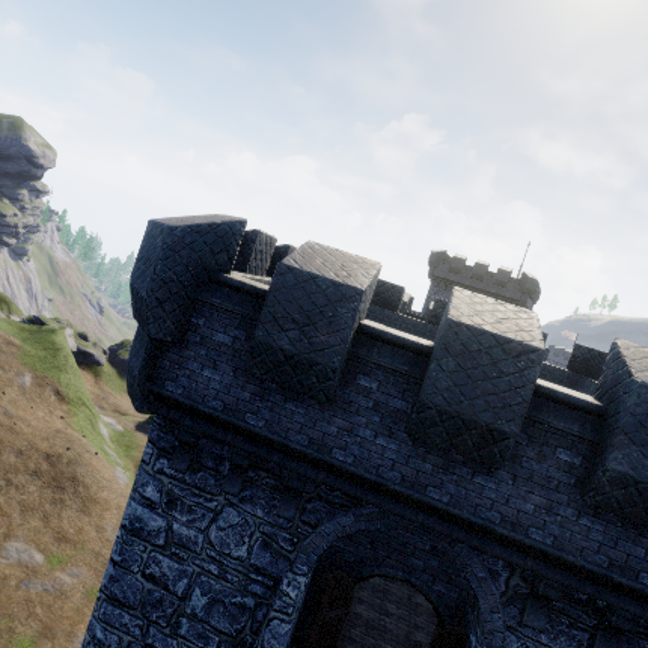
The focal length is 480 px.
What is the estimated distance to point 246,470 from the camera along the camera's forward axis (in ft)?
27.0

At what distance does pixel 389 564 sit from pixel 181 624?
12.3ft

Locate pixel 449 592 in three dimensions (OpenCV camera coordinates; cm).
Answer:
(225, 475, 892)

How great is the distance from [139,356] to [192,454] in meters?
1.90

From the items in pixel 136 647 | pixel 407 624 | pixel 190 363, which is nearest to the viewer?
pixel 190 363

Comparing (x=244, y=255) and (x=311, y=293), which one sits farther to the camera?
(x=244, y=255)

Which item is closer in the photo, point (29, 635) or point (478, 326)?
point (478, 326)

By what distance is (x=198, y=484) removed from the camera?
8.56 meters

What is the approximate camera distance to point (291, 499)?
8.11 m

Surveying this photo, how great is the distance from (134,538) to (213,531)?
1.50m

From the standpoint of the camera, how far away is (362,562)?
363 inches

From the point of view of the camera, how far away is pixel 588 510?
687 centimetres

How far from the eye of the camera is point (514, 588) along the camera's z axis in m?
7.57

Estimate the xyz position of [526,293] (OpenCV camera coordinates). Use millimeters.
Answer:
(21495, -3386, 50803)

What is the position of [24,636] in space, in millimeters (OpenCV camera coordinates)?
(-11693, 12158, 19871)

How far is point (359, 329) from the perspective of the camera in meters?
7.43

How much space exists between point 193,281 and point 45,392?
3380 centimetres

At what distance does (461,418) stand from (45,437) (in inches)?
1232

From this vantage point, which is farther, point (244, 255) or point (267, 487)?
point (244, 255)

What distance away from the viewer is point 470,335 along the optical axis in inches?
259

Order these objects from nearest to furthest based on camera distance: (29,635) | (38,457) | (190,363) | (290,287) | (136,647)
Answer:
(290,287) < (190,363) < (136,647) < (29,635) < (38,457)

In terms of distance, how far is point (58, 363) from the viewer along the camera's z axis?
38.9 meters

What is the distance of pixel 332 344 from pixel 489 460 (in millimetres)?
2691
